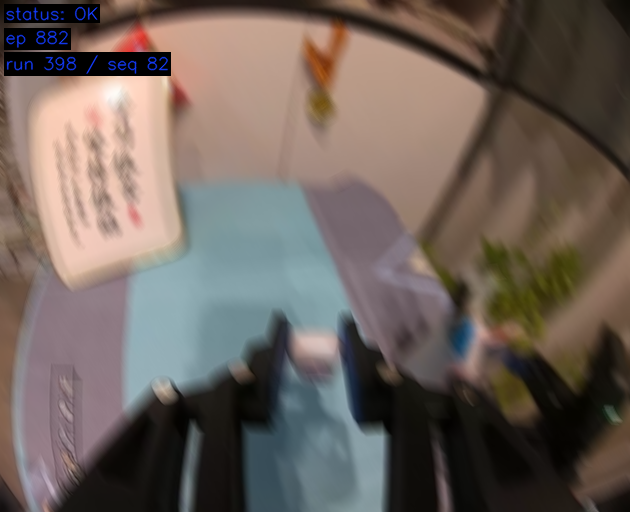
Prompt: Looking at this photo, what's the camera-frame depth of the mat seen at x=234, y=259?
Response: Approx. 30 centimetres

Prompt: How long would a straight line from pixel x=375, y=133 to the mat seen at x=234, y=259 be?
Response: Approx. 48 centimetres

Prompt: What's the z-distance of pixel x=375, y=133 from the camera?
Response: Approx. 57 centimetres

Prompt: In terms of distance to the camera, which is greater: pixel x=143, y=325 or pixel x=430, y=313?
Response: Pixel x=430, y=313

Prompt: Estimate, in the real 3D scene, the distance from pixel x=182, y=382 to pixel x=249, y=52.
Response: Approx. 55 centimetres

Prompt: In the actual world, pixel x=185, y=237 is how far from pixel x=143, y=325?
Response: Approx. 13 centimetres

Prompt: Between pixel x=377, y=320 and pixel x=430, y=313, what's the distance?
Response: Approx. 8 centimetres

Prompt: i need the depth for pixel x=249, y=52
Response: Approx. 38 centimetres

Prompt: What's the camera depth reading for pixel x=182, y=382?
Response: Approx. 19 centimetres

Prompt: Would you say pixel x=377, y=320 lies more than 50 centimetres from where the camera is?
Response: No

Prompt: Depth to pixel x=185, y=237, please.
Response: Approx. 30 centimetres

